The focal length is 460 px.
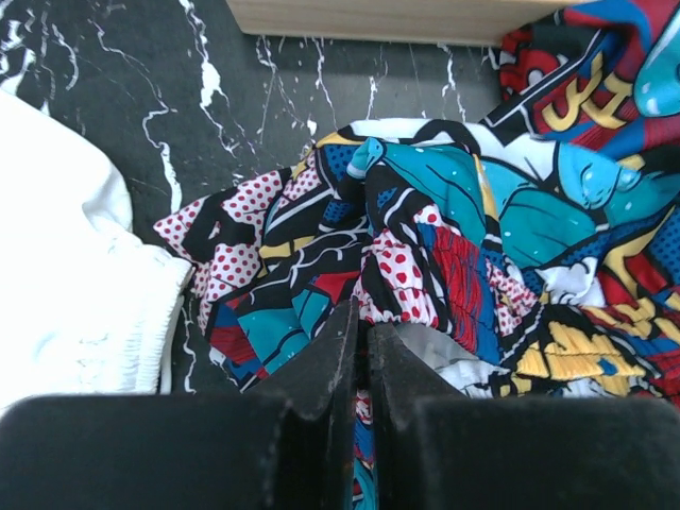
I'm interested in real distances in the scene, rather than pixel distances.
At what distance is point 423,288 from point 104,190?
0.678 feet

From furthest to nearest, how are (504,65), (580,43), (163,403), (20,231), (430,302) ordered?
(504,65), (20,231), (580,43), (430,302), (163,403)

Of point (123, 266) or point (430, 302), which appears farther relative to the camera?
point (123, 266)

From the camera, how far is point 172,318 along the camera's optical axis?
269mm

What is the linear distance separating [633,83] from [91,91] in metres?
0.31

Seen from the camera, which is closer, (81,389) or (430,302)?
(430,302)

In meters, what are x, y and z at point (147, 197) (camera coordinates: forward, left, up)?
(0.287, 0.117, 0.035)

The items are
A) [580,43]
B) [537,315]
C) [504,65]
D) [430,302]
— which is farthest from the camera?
[504,65]

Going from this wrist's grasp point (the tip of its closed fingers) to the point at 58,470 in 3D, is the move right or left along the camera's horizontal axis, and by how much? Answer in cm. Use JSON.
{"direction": "left", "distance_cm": 2.6}

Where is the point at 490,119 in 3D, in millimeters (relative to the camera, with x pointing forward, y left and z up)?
(238, -80, 71)

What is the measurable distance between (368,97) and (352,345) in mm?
211

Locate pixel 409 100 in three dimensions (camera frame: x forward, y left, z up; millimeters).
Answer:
(282, -43, 95)

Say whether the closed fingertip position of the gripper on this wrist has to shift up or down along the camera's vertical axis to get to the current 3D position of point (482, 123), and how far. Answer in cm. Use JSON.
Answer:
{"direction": "up", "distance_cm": 8.9}

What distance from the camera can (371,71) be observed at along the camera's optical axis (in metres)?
0.28

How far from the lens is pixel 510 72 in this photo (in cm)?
26.9

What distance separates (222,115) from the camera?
0.939 feet

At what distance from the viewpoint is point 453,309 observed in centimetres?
13.9

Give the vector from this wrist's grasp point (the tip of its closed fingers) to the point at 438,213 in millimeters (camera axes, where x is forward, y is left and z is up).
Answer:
(7, -27, 34)

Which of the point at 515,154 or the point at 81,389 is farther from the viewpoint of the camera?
the point at 81,389

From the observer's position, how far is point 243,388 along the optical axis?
10.94 inches

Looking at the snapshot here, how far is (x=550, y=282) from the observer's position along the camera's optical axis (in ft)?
0.70

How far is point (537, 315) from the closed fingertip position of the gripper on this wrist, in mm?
74

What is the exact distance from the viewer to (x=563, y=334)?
17.2 cm

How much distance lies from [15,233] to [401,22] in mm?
239

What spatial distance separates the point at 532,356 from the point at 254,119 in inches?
8.31

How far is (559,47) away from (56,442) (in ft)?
0.90

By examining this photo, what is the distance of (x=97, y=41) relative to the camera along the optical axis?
0.950 feet
